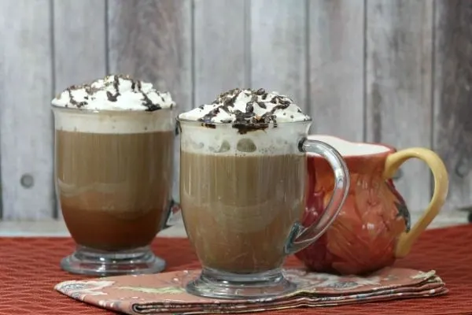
Question: How long is the glass mug foot at pixel <240, 285>? In centimeters, please. No need to be exact.
Answer: I'd guess 8 cm.

Question: I need the actual distance from the orange ceramic pitcher at pixel <366, 208> to the glass mug foot at pixel <240, 285>, not the on-screen one. In centimeters, please. No need to be exact.
Answer: About 13 cm, straight-line.

Question: Next, the distance between the clear glass mug with handle at pixel <250, 203> and the layered coffee drink at pixel <113, 162>. In centimeters, please. No need to be exact.
Answer: 14 cm or so.

Question: What would a ruler say the layered coffee drink at pixel <113, 162> is, lengthwise? In centimeters, please. No need to be exact.
Answer: Maybe 14 cm.

Question: How wide does the clear glass mug with handle at pixel <250, 203> measure? In centimeters, please. No need to be exact.
Answer: Looks like 13 cm.

Question: Determine whether the orange ceramic pitcher is wider than 9 cm. (yes/no)
Answer: yes

